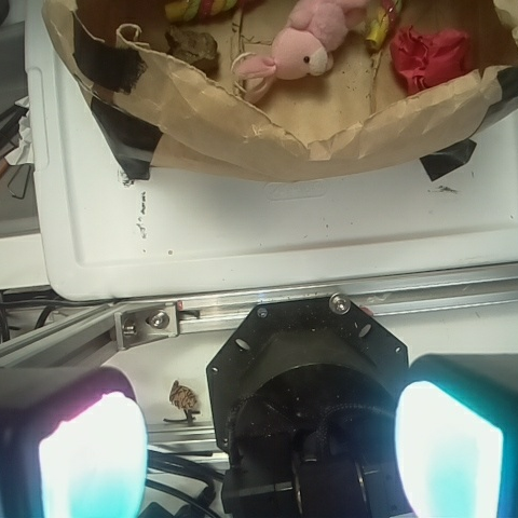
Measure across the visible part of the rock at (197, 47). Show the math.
Physical size ≈ 4.5 cm
Edges: (166, 31), (218, 59)
Size in the image = √((218 − 166)² + (59 − 31)²) = 59 px
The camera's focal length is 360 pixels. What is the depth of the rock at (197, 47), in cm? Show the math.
Distance from the camera = focal length × physical size / size in the image = 360 × 4.5 / 59 = 27.5 cm
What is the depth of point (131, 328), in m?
0.268
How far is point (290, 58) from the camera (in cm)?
25.2
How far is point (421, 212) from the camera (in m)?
0.284
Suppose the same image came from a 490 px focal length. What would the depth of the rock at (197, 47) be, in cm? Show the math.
Distance from the camera = focal length × physical size / size in the image = 490 × 4.5 / 59 = 37.4 cm
